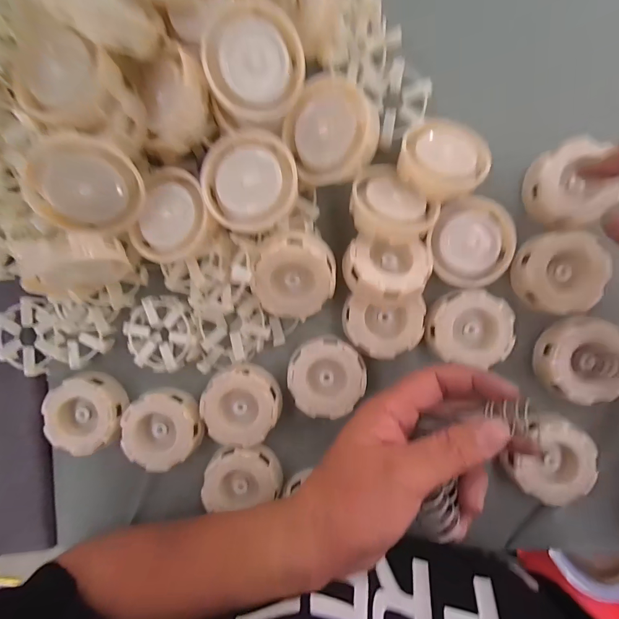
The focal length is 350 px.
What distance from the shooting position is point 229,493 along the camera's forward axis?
0.282 m

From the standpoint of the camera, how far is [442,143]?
0.250m

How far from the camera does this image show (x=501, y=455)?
0.284 m

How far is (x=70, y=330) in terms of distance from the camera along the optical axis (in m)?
0.274

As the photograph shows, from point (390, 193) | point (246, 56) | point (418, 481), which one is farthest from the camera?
point (390, 193)

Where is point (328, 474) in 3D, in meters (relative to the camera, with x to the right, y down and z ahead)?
(0.011, 0.090, 0.189)

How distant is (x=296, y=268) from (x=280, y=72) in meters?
0.129

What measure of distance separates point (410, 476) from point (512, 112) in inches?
13.81

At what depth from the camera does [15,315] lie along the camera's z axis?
0.920 feet

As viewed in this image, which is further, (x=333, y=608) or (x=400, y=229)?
(x=400, y=229)

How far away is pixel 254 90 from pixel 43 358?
0.261m

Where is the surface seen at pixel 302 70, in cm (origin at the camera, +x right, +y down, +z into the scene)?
(-0.5, -15.8, 23.0)

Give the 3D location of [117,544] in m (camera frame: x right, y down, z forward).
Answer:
(-0.144, 0.177, 0.262)

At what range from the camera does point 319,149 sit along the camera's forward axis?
235 millimetres

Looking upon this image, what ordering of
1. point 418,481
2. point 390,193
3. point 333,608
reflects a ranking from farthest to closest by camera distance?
point 390,193, point 333,608, point 418,481

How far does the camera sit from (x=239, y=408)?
0.916 ft

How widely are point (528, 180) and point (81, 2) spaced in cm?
31.1

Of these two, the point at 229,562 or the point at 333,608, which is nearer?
the point at 333,608

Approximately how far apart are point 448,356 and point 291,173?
0.581ft

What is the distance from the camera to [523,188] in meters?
0.277

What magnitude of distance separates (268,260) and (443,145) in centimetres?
15.1

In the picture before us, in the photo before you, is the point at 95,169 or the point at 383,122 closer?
the point at 95,169

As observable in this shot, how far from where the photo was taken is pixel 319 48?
232mm
